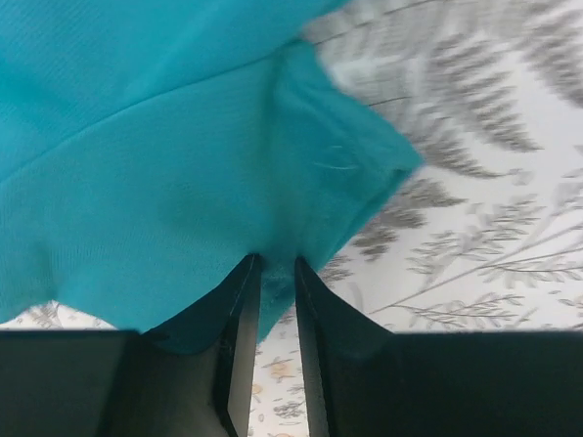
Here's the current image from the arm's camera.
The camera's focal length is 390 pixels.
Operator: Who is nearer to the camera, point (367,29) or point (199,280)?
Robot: point (367,29)
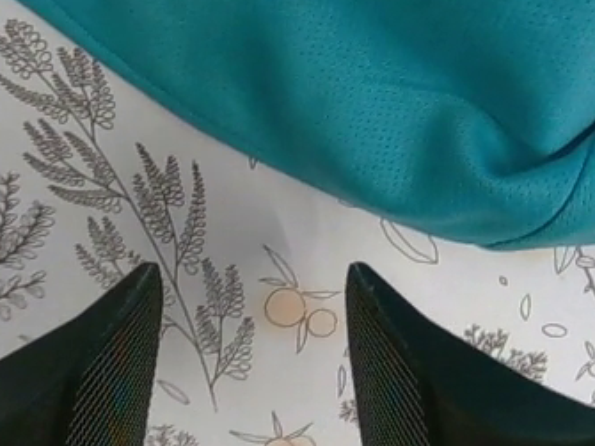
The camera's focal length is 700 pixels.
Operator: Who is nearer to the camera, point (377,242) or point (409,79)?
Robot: point (409,79)
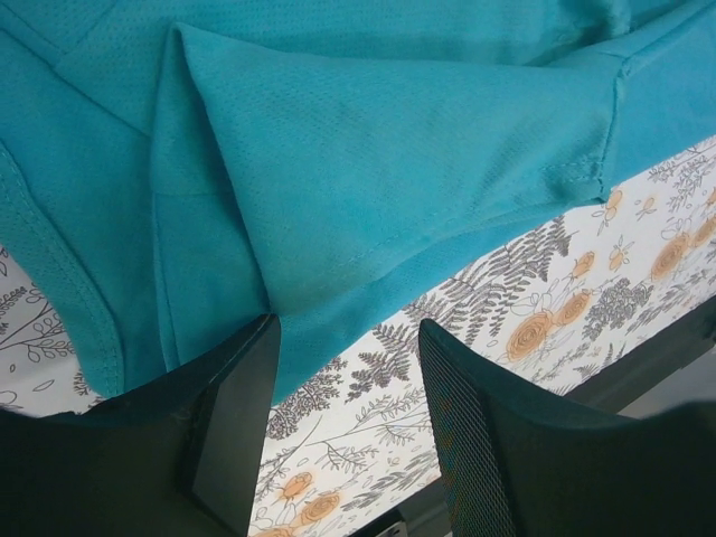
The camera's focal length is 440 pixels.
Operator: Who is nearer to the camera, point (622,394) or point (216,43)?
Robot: point (216,43)
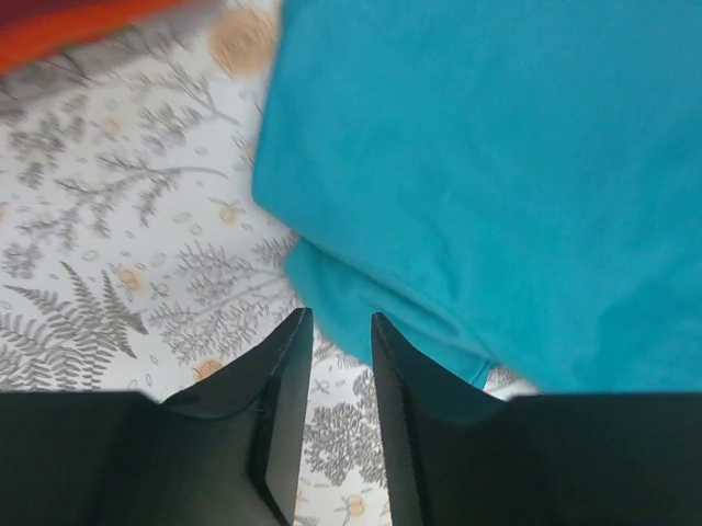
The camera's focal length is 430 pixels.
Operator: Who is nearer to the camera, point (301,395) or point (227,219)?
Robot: point (301,395)
